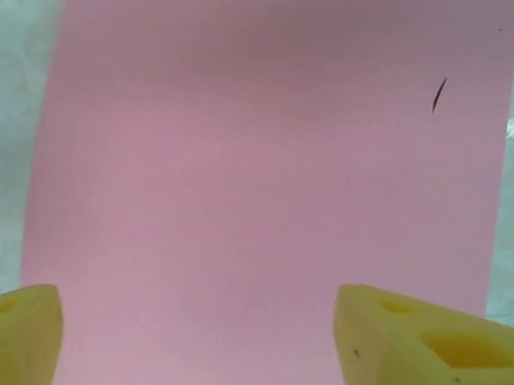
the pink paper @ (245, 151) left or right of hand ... Right.
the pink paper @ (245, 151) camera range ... 18.8 centimeters.
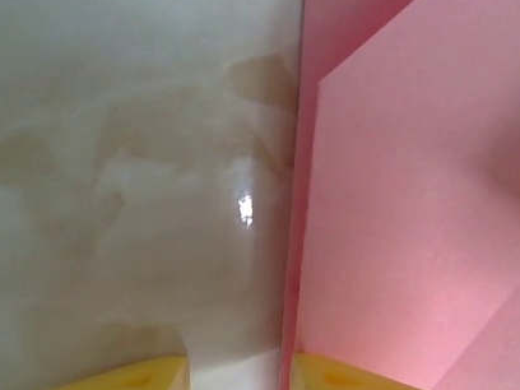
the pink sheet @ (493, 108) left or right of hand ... Right.
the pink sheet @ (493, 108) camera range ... 10.0 centimeters.
